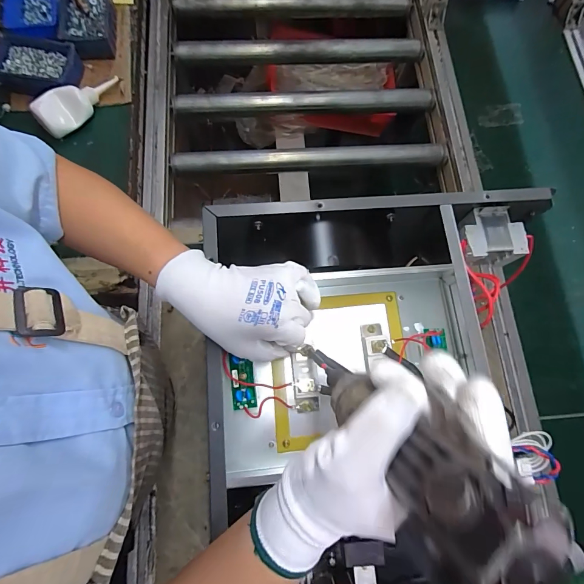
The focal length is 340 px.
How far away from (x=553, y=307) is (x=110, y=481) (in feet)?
2.474

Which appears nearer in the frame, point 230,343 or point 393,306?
point 230,343

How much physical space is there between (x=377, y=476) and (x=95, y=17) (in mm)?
991

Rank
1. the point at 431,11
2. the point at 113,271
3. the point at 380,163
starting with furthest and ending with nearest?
the point at 431,11
the point at 380,163
the point at 113,271

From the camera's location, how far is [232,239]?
39.9cm

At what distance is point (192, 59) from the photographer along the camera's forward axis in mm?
823

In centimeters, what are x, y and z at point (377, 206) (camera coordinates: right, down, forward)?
(9.7, -9.7, 38.4)

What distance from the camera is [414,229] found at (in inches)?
18.29

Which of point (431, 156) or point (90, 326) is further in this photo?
point (431, 156)

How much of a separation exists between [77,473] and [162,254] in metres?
0.181

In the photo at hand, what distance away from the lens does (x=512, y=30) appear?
34.06 inches

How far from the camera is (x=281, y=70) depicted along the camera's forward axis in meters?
0.947

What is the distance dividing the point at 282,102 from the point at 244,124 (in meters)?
0.355

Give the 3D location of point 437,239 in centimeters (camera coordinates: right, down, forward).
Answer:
(22.1, -8.0, 51.4)

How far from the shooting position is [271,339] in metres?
0.302

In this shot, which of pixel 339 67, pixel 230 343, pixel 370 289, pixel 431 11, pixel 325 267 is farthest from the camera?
pixel 339 67

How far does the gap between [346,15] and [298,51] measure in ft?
0.711

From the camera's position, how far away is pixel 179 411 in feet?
1.845

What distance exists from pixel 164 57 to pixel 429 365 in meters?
0.936

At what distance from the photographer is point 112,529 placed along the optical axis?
0.242 meters

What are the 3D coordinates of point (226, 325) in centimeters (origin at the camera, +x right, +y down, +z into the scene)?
(-5.7, 2.9, 29.7)

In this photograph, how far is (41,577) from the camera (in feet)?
0.629

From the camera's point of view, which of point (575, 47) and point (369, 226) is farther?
point (575, 47)
